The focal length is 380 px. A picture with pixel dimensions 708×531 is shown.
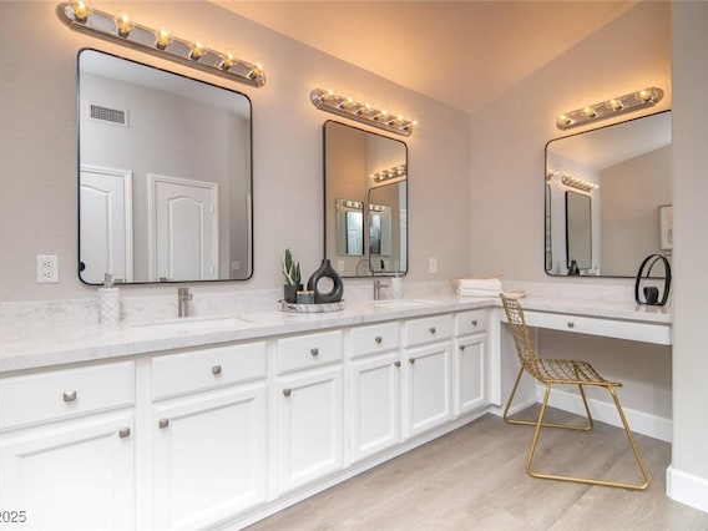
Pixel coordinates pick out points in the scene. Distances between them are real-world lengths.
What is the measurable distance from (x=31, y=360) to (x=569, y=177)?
3.23 m

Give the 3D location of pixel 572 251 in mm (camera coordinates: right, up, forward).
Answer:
(1618, 106, 2773)

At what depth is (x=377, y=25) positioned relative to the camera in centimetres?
230

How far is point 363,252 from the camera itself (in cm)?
264

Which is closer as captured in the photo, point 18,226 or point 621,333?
point 18,226

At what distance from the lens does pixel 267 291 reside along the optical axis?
2.17 metres

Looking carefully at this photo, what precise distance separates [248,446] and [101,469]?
20.0 inches

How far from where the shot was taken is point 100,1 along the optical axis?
169cm

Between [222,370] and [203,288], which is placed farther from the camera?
[203,288]

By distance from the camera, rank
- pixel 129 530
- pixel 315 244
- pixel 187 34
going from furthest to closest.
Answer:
pixel 315 244 > pixel 187 34 > pixel 129 530

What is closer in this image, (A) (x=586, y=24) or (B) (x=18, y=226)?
(B) (x=18, y=226)

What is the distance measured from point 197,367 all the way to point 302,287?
832 mm

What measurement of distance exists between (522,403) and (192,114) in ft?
9.75

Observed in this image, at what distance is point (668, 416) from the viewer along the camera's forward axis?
92.8 inches

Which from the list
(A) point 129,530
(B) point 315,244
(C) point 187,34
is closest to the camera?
(A) point 129,530

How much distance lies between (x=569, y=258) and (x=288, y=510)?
97.4 inches

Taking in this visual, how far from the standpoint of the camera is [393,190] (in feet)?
9.24

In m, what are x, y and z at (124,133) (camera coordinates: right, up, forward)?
(-1.07, 0.61, 1.74)

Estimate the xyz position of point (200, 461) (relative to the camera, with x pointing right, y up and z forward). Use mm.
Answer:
(-585, -747, 1427)

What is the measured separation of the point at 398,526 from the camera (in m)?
1.60

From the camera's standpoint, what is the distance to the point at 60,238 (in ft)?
5.28

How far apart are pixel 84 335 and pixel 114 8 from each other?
58.4 inches

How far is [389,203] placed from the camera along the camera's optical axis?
9.14ft
